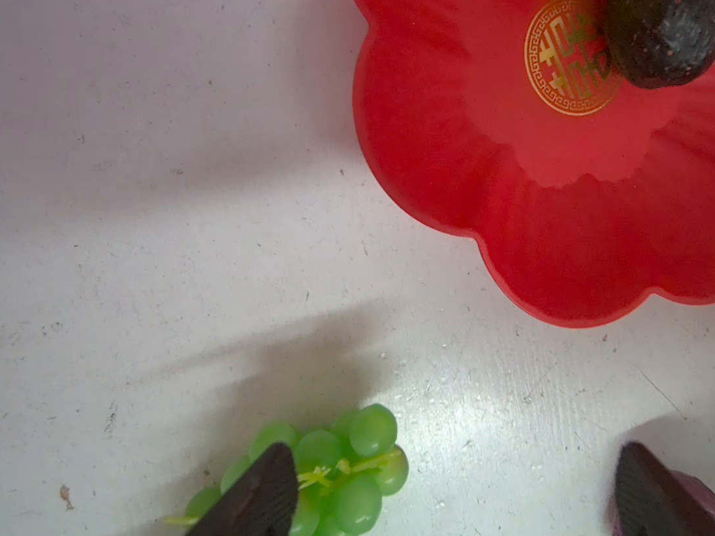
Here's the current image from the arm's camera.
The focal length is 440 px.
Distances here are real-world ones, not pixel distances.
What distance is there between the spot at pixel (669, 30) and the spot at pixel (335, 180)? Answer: approx 6.5 inches
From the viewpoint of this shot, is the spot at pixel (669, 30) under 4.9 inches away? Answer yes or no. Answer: no
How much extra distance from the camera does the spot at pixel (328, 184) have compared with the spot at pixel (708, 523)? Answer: Approximately 6.1 inches.
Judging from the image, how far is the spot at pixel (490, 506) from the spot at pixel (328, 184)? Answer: Best guess: 7.2 inches.
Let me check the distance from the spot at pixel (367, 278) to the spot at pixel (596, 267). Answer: I get 4.5 inches.
